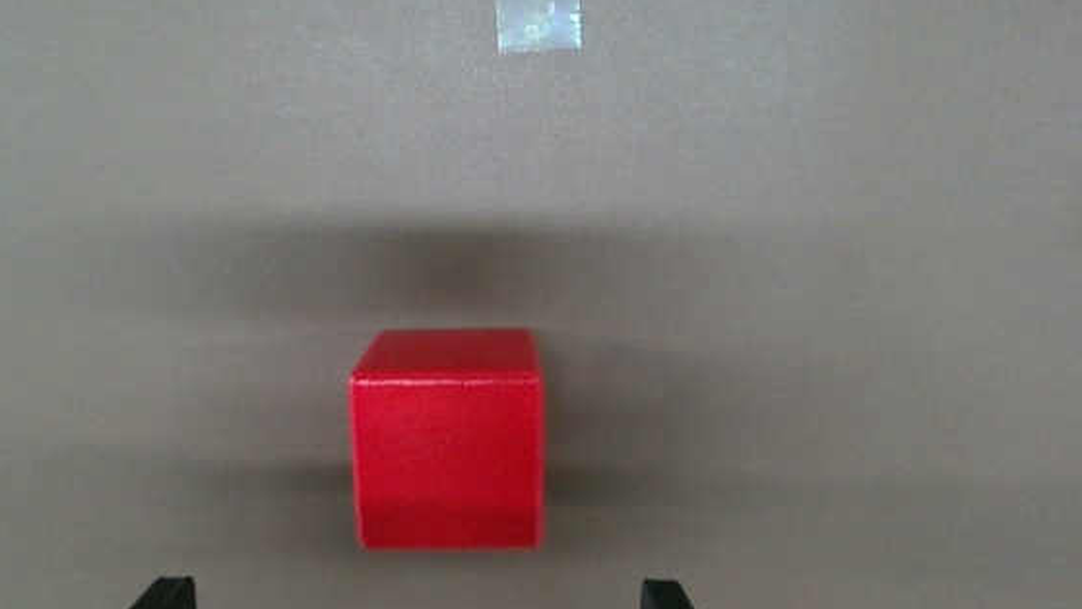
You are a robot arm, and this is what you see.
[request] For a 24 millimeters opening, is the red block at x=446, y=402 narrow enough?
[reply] no
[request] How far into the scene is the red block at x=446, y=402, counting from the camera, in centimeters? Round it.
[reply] Maybe 19 centimeters.
